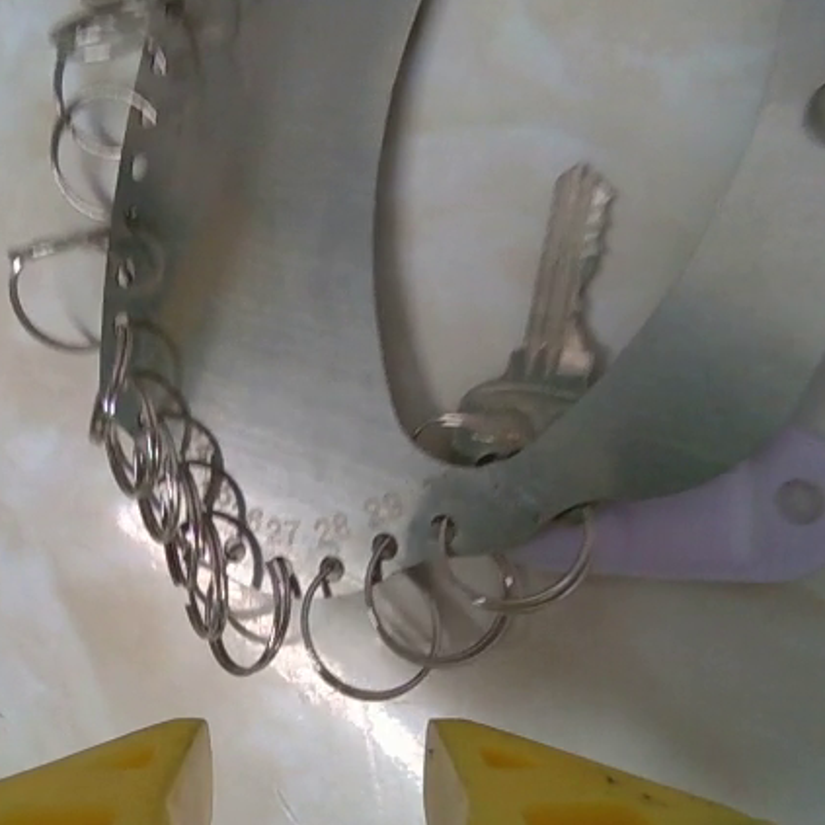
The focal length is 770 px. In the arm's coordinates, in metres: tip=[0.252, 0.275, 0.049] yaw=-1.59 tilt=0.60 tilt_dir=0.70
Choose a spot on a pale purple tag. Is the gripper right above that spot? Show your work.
Pale purple tag: pixel (734, 521)
Where the gripper would land: (410, 674)
Offset right in the image ≈ 0.047 m
Offset up in the image ≈ 0.027 m
Image right, in the arm's axes = (cos(yaw), sin(yaw)) = (cos(-1.59), sin(-1.59)) = (-0.019, -1.000)
Image up, in the arm's axes = (-sin(yaw), cos(yaw)) = (1.000, -0.019)
Move = offset right × image right + offset up × image up = 0.047 × (-0.019, -1.000) + 0.027 × (1.000, -0.019) = (0.026, -0.048) m
Target = tip + move = (0.252, 0.275) + (0.026, -0.048) = (0.278, 0.227) m
Distance to move = √(0.026² + (-0.048)²) = 0.055 m
Lined up (within 0.02 m)? 0.055 ≥ 0.02, so no
